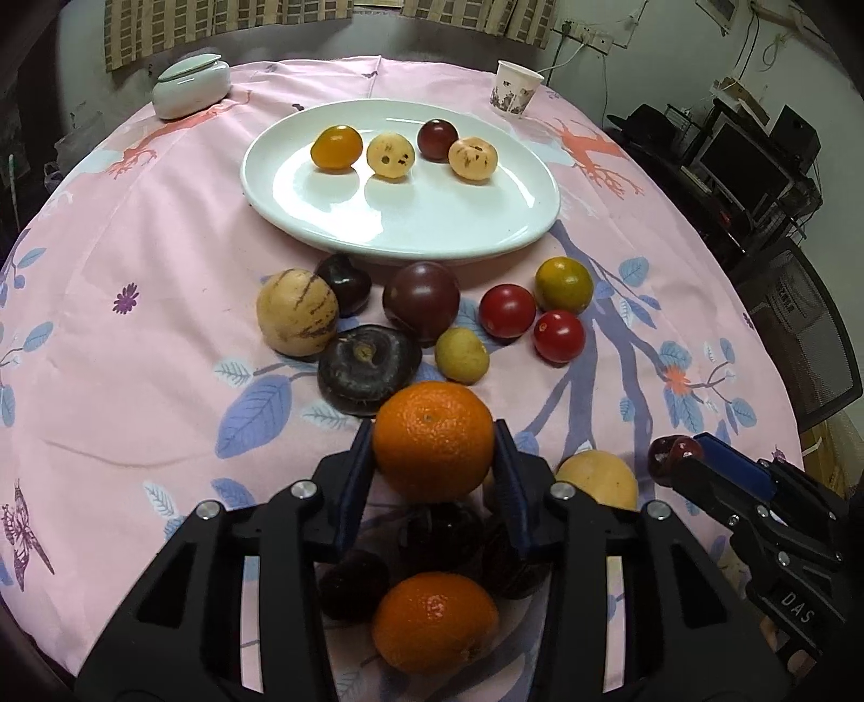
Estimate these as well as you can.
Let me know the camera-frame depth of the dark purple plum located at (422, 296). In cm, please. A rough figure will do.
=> approximately 16cm
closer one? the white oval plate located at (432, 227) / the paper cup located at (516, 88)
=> the white oval plate
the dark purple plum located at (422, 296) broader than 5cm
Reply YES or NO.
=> NO
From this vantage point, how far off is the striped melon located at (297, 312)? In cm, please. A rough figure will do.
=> approximately 14cm
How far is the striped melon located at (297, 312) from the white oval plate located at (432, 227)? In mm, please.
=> approximately 125mm
